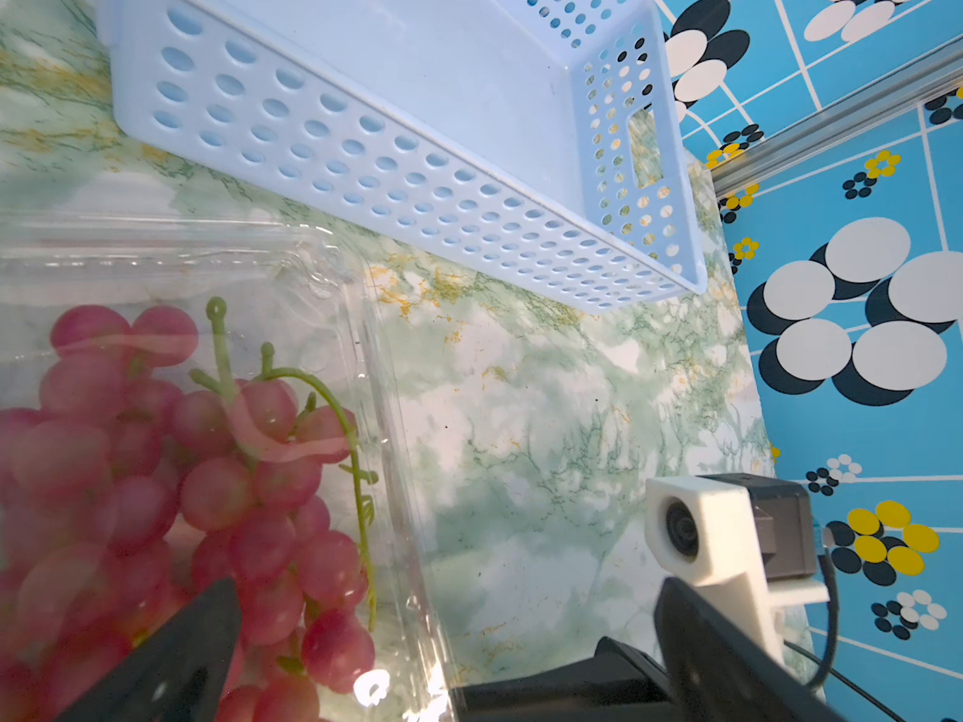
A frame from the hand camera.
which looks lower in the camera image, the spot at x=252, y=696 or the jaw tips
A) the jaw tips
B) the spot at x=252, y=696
B)
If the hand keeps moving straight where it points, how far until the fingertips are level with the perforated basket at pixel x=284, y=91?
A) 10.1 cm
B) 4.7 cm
A)
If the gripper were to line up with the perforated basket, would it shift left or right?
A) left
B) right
A)
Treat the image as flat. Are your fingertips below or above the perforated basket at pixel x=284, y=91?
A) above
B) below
B)
